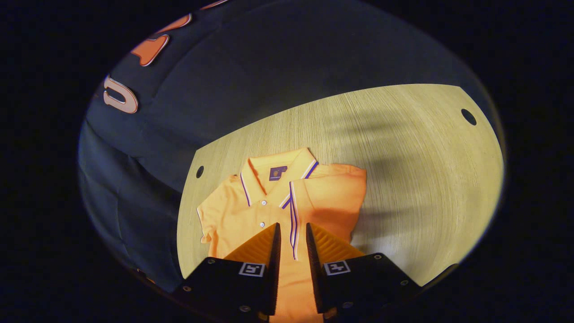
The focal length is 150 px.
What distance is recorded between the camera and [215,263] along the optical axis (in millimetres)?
60

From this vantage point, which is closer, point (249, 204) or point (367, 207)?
point (367, 207)

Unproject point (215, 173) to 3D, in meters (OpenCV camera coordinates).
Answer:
(-0.214, 0.028, 0.393)

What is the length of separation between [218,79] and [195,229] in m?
0.456

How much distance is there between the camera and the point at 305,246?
177 mm

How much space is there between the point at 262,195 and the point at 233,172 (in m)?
0.136

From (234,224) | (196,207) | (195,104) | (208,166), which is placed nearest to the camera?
(234,224)

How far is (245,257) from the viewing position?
0.262 feet

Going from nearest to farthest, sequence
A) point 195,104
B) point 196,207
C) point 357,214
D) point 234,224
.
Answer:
point 357,214 → point 234,224 → point 195,104 → point 196,207

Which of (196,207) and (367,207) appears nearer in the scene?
(367,207)

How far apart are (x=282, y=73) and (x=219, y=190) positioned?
13.46 inches

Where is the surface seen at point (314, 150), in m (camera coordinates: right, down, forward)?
(0.050, -0.031, 0.266)

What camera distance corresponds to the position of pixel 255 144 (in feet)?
1.185

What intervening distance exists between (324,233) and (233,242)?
20.8 centimetres

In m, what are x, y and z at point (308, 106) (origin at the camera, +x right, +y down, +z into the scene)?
(0.053, -0.168, 0.333)

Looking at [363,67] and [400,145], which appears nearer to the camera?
[400,145]

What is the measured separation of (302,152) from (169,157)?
54.6cm

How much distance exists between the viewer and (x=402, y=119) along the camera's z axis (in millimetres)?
196

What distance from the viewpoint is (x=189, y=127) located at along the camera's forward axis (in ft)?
1.325

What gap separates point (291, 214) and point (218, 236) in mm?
190

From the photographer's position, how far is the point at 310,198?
0.208 m

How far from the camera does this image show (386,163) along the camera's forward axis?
186 mm

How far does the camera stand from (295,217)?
0.677 feet
